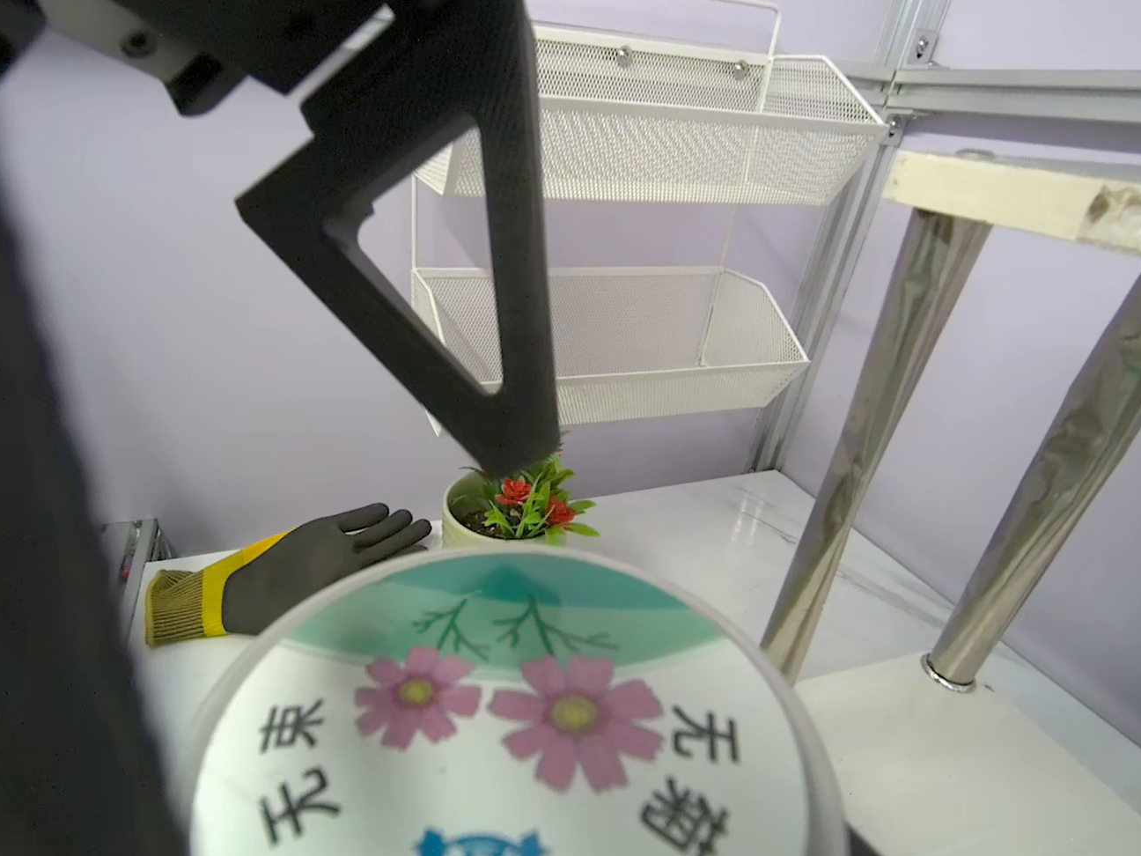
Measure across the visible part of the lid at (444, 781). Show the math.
Physical size ≈ 7.0 cm
Edge pixels: (194, 781), (806, 781)
Size in pixels = 806 − 194 = 612 px
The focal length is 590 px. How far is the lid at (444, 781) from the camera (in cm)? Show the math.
Distance from the camera = focal length × physical size / size in pixels = 590 × 7.0 / 612 = 6.7 cm
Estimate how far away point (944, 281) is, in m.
0.212
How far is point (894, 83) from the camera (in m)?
0.565
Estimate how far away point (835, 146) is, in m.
0.426
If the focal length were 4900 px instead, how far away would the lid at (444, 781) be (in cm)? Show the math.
Distance from the camera = focal length × physical size / size in pixels = 4900 × 7.0 / 612 = 56.0 cm
